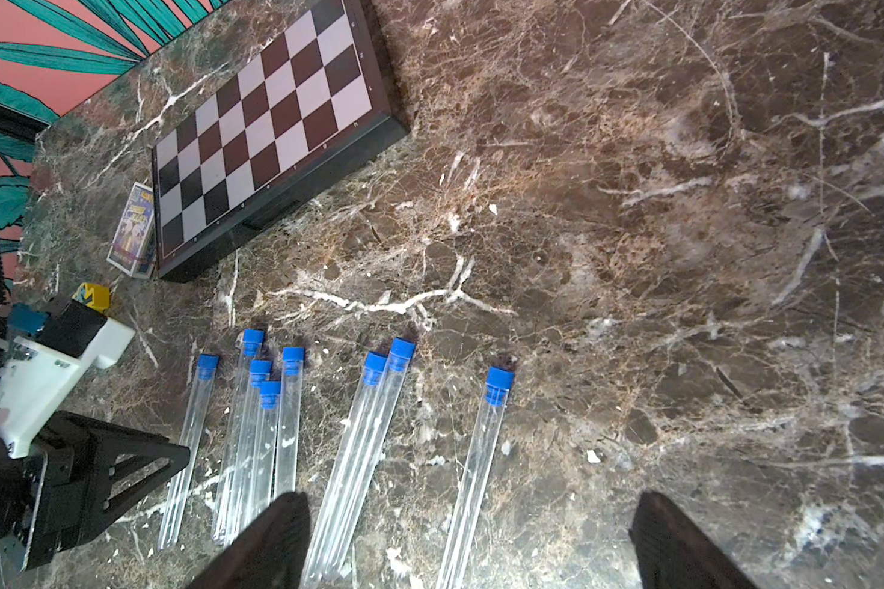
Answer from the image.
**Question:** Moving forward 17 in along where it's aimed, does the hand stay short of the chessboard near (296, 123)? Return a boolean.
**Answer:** False

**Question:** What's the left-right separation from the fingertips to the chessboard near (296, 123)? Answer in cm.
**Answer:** 14.7 cm left or so.

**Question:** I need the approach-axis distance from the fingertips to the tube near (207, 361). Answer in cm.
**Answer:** About 23.4 cm along the axis.

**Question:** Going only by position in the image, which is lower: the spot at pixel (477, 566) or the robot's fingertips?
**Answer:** In the image, the spot at pixel (477, 566) appears lower than the robot's fingertips.

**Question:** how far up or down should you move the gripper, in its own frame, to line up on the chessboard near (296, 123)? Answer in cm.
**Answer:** The gripper should go 4.5 cm up.

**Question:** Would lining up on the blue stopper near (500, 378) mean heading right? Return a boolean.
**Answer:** True

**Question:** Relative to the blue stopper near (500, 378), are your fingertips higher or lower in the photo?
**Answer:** The fingertips are lower in the photo.

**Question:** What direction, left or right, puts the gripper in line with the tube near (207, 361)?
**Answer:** left

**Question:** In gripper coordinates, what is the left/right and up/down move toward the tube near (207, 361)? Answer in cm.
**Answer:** It's 24.1 cm left and 14.1 cm down in the gripper's frame.

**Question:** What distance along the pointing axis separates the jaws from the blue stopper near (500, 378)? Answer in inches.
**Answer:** Close to 5.2 in.

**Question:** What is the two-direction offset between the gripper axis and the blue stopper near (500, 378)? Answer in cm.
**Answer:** You'd move 1.8 cm right and 7.4 cm down.

